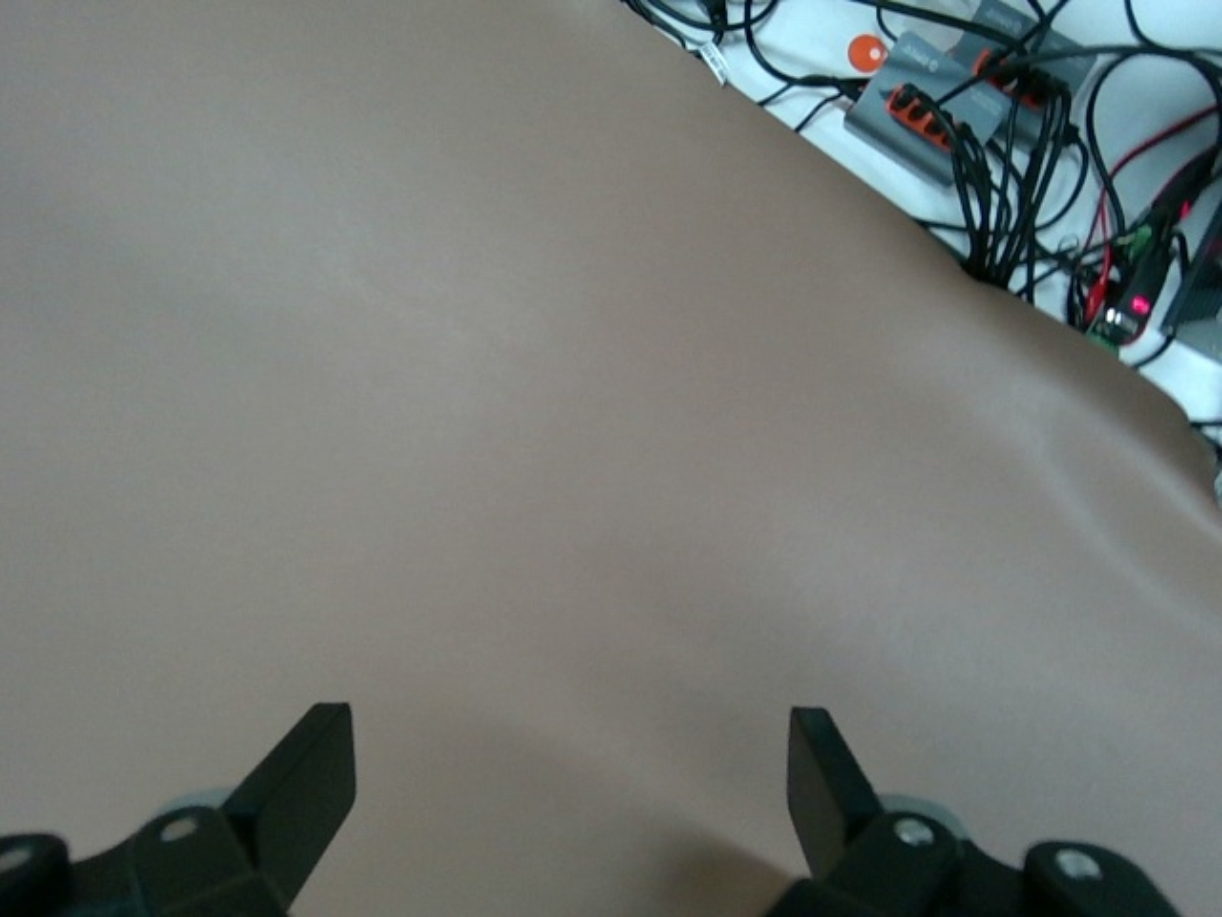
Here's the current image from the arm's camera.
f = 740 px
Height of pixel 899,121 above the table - 1.6 centimeters.
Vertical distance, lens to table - 53.7 centimeters.
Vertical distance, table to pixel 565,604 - 0.0 centimeters.
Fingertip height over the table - 37.4 centimeters.
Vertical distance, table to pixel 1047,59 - 2.2 centimeters.
